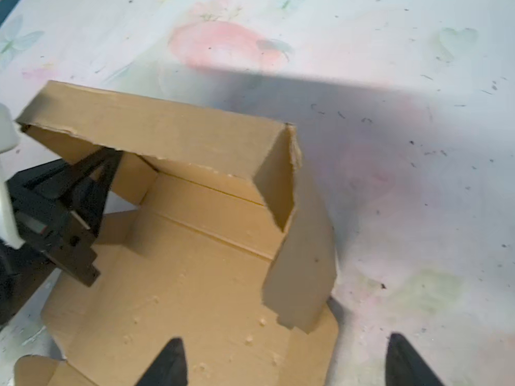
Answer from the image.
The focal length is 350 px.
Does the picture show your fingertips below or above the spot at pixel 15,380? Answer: above
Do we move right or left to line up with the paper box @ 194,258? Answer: left
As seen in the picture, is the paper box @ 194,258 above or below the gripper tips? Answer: above
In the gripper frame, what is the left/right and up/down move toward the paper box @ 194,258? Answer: left: 0.075 m, then down: 0.136 m
